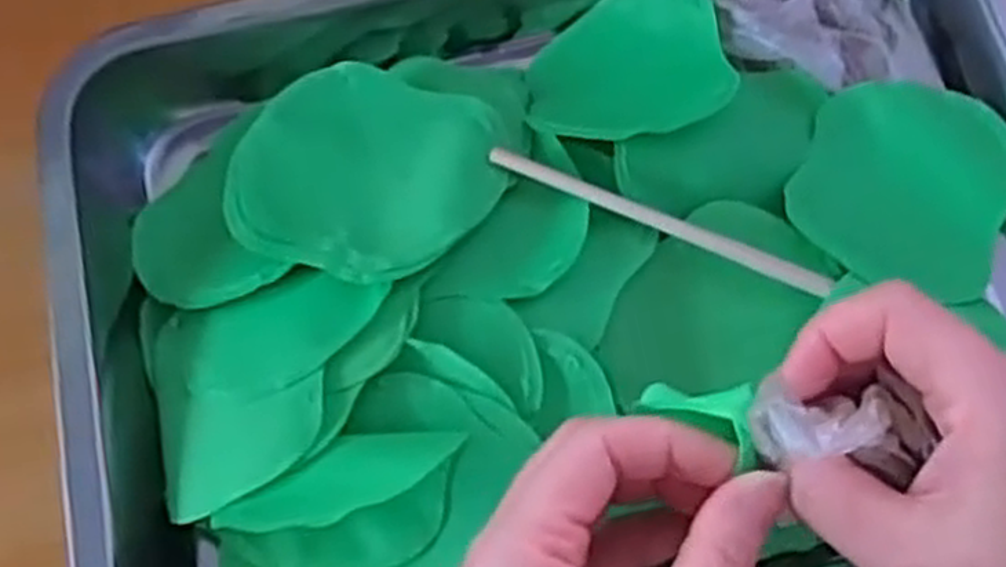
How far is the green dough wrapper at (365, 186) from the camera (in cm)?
37.6
